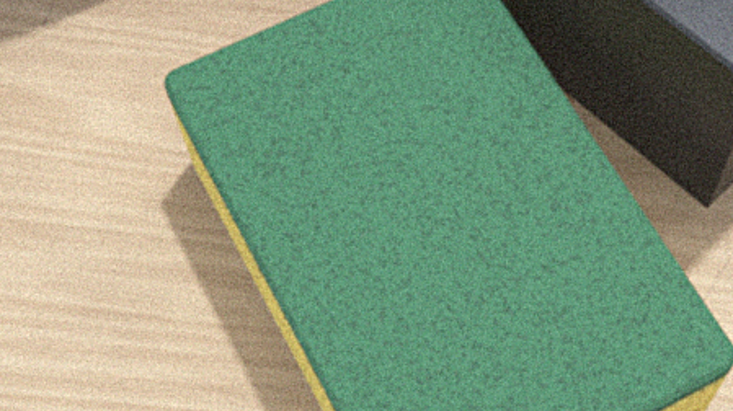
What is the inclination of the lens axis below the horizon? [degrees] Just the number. 63
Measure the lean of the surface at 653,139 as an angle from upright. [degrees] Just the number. 0
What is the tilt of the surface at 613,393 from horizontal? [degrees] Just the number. 0
